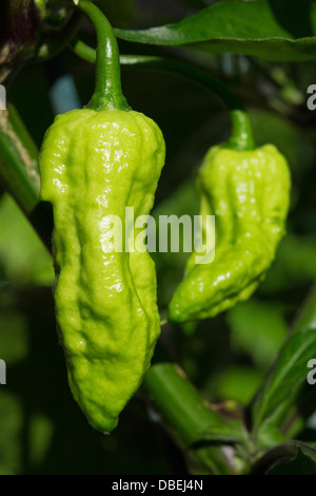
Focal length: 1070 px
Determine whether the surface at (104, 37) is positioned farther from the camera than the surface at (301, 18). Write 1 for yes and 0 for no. 0
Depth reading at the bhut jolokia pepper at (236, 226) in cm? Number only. 23.5
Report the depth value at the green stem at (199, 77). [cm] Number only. 23.6
